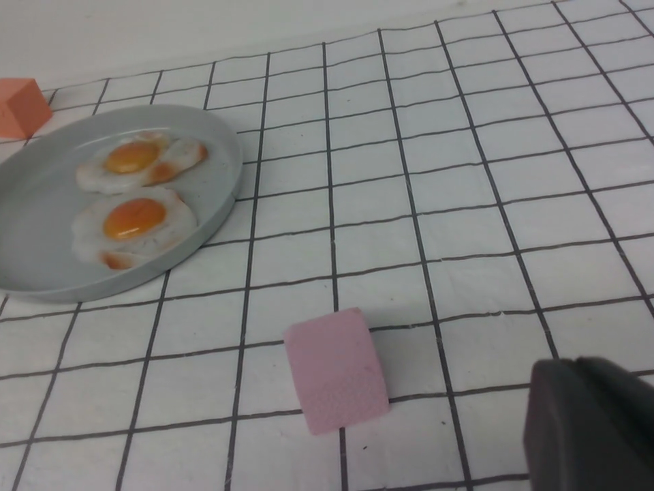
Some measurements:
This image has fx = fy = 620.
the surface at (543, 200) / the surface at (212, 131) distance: 229 millimeters
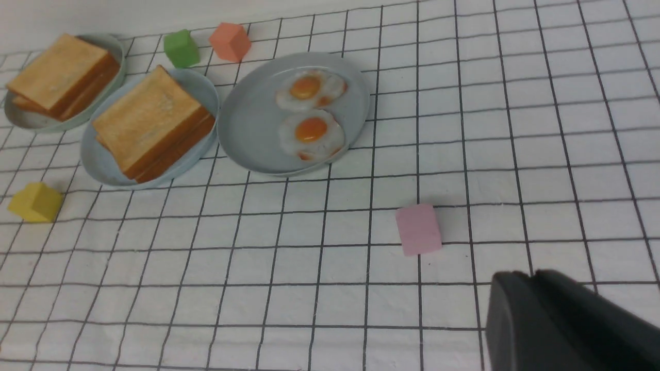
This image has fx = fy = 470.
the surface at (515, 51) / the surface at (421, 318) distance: 330 millimeters
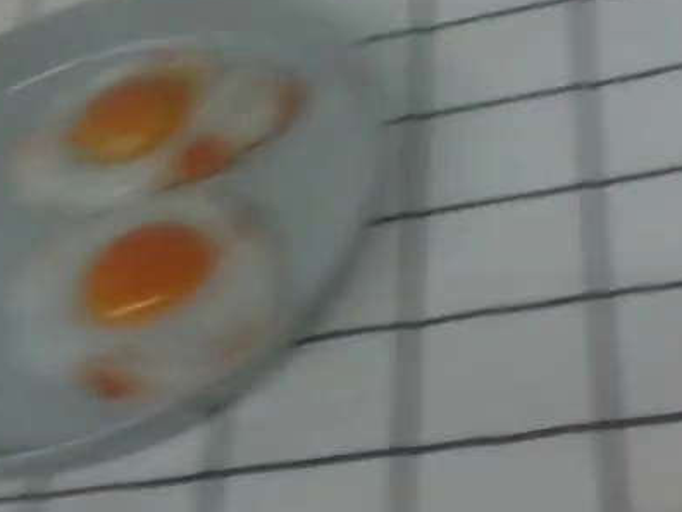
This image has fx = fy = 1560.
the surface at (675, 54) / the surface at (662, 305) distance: 92 millimeters
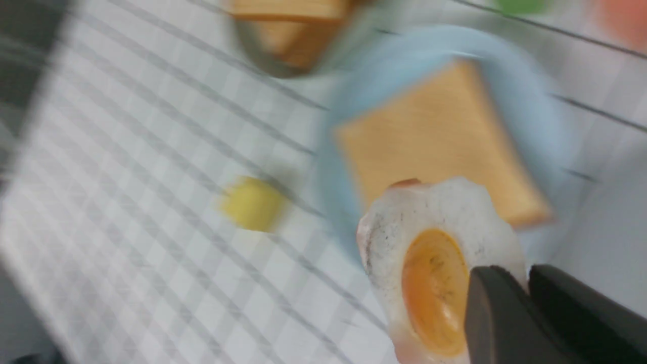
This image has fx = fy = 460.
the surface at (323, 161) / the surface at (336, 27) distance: 109 millimeters
